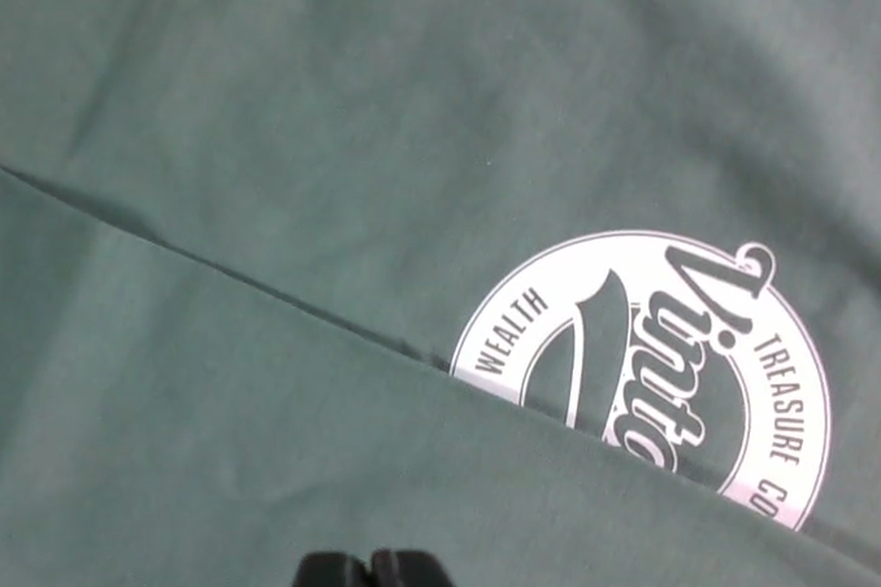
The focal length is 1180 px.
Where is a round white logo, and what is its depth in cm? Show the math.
Pixel: (637, 335)
Edges: (516, 269), (828, 410)
Span in the image = √((828 − 516)² + (410 − 269)²) = 342 px
Real span ≈ 7.3 cm
Depth = focal length × real span / span in the image = 1180 × 7.3 / 342 = 25.2 cm
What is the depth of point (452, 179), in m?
0.27
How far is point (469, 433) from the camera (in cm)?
26.4
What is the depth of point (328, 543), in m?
0.27
